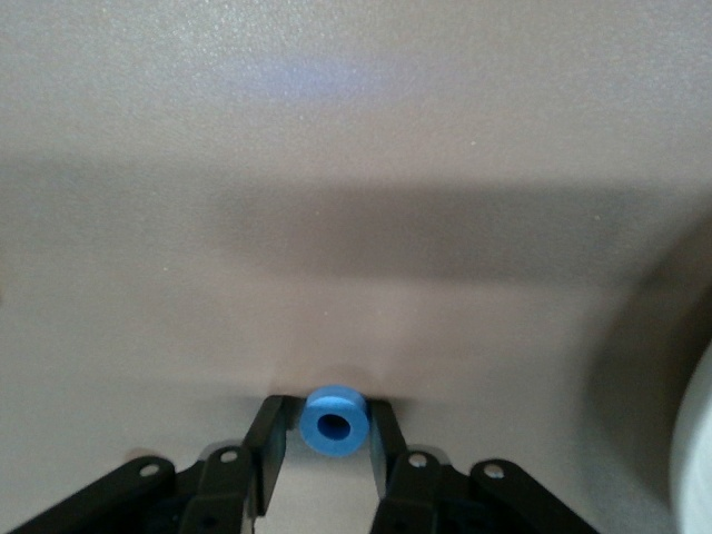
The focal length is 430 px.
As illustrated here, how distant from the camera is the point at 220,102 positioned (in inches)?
4.94

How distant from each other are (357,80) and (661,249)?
105mm

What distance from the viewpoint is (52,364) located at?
0.16m

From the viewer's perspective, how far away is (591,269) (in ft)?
0.44

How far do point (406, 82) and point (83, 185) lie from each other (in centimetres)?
10.5

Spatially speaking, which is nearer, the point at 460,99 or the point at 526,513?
the point at 526,513

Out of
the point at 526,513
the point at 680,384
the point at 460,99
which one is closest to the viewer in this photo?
the point at 526,513

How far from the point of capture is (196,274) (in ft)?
0.47

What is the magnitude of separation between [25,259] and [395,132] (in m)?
0.13

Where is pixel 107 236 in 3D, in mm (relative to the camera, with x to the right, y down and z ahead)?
(-82, -11, 140)

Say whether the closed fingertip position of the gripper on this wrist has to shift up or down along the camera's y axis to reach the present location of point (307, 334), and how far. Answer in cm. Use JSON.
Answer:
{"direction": "up", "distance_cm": 3.7}

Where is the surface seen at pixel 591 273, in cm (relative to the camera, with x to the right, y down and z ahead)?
(7.3, 0.1, 13.4)

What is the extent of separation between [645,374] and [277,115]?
0.476 ft

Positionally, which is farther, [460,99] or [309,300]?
[309,300]

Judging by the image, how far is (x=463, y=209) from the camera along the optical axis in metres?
0.13

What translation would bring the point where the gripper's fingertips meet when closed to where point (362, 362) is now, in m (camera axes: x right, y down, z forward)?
(0.012, -0.028, -0.015)

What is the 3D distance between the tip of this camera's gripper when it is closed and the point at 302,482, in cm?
2.6

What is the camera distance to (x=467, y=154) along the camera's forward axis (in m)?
0.13

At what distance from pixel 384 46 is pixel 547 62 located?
0.04 metres

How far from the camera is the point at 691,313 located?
0.443 feet

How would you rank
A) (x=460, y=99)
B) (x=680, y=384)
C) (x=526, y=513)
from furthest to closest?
(x=680, y=384) → (x=460, y=99) → (x=526, y=513)

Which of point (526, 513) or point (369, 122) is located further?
point (369, 122)

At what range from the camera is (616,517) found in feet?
0.53

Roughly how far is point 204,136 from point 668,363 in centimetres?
16.5

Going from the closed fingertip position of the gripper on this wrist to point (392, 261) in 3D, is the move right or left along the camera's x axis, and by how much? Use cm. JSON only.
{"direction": "right", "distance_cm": 2.1}

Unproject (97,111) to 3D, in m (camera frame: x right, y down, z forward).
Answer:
(-0.079, -0.047, 0.128)

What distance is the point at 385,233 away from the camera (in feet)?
0.44
